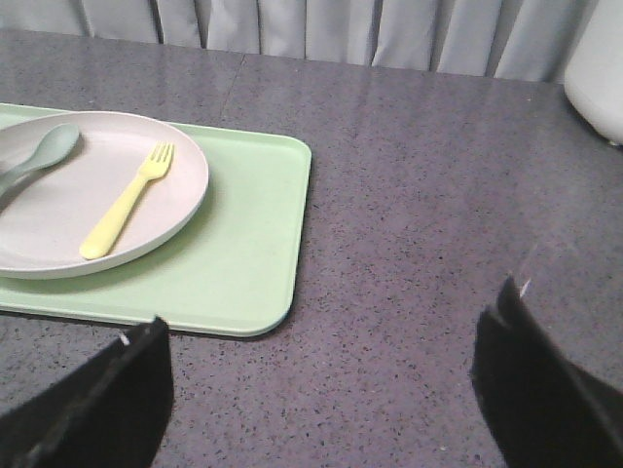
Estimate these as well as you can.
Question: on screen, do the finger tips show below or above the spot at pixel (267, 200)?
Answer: Below.

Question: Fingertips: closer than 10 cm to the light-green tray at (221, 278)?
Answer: No.

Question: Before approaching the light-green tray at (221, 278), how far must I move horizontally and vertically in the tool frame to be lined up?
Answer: Left 7.3 cm, down 10.2 cm.

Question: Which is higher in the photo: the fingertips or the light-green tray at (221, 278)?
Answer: The light-green tray at (221, 278).

